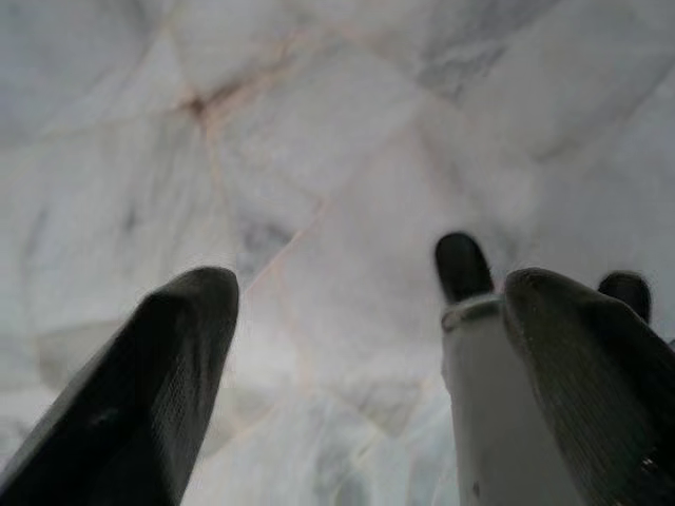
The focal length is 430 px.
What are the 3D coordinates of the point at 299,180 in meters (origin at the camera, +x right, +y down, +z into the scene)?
(-0.068, -0.113, 0.679)

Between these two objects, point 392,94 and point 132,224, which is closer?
point 392,94

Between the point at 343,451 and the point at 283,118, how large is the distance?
54.1cm

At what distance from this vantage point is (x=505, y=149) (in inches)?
25.42

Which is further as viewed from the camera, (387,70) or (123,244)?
(123,244)

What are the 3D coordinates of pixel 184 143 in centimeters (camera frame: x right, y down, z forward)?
(-26.1, -17.9, 70.7)

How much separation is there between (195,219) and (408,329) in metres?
0.386

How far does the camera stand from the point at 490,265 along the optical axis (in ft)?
2.145

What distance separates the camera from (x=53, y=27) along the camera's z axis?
33.35 inches

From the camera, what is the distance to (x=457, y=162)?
65.3 centimetres

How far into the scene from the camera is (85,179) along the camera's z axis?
2.559 feet

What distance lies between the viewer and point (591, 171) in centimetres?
63.4

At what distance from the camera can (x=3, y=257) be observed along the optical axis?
2.677 feet

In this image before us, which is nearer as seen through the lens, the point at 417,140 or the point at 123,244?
the point at 417,140

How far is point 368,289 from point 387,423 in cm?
21.5

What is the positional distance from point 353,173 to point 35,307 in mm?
648

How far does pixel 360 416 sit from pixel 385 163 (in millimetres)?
401

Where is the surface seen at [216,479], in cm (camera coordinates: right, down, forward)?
(-21.1, 38.1, 71.8)

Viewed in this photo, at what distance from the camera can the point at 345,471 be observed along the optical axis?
0.691 m

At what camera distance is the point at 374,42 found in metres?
0.661

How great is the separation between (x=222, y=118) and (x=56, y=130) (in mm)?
381
